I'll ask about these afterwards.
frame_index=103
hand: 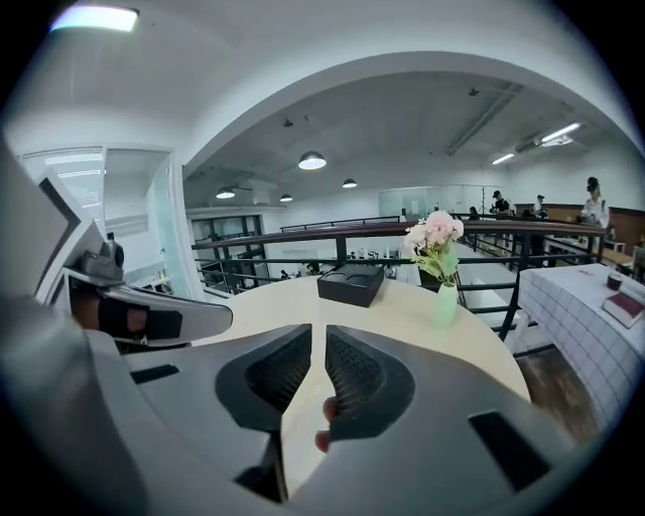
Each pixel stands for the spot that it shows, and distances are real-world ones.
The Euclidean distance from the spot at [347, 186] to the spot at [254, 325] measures 513.6 cm.
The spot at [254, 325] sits 43.3 cm from the camera.
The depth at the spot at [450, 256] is 27.7 cm.
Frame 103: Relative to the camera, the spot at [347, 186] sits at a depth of 480.9 cm.
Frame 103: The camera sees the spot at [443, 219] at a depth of 26.7 cm.
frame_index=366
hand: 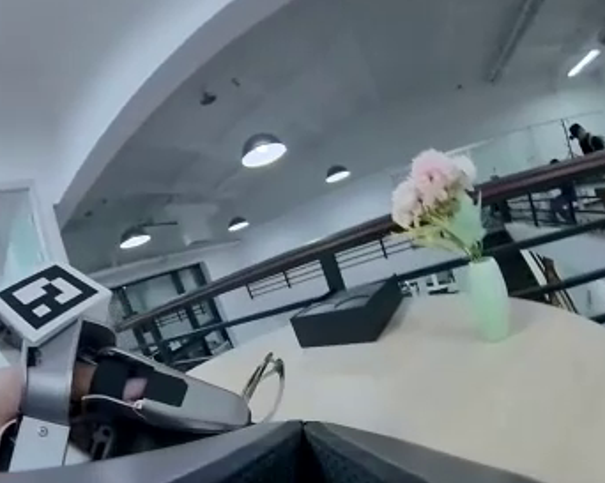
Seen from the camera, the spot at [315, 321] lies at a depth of 55.0 cm.
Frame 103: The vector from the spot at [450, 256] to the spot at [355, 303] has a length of 31.7 cm.
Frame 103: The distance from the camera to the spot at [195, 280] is 170.4 cm.
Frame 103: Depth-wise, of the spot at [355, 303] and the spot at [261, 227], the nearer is the spot at [355, 303].
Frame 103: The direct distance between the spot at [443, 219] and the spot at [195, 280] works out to 246.9 cm.
